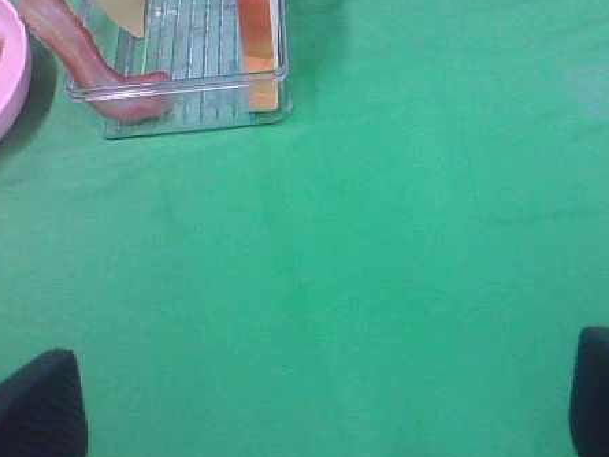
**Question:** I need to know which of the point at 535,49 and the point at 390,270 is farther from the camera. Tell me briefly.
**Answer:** I'd go with the point at 535,49.

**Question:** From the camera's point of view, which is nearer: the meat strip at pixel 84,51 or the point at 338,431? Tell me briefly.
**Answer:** That would be the point at 338,431.

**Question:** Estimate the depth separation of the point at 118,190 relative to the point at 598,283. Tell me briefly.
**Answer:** About 5.9cm further away.

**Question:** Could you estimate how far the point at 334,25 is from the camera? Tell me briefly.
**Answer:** Somewhere near 47.8cm.

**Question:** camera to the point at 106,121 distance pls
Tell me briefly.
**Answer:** I'd estimate 44.6cm.

